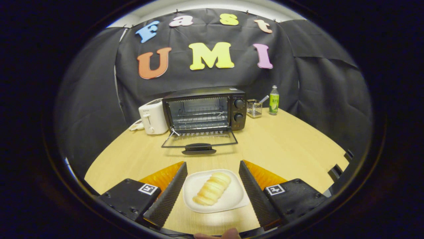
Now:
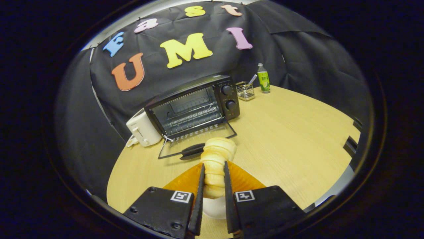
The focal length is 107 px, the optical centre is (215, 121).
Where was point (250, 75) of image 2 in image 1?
[263, 95]
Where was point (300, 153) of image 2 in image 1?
[287, 169]
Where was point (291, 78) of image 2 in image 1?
[300, 106]
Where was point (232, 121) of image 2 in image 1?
[236, 132]
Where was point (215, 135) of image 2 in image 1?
[217, 140]
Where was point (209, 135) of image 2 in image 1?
[212, 139]
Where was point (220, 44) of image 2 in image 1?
[243, 59]
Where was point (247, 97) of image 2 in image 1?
[254, 114]
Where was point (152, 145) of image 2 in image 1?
[156, 135]
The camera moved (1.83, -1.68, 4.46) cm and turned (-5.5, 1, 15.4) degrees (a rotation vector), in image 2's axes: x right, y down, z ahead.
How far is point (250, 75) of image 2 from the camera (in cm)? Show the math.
Match in image 1: (263, 95)
Lens distortion: too large to triangulate
Depth by eye ≈ 76.7 cm
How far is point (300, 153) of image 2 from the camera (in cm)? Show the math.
Match in image 1: (287, 169)
Lens distortion: too large to triangulate
Depth by eye ≈ 19.5 cm
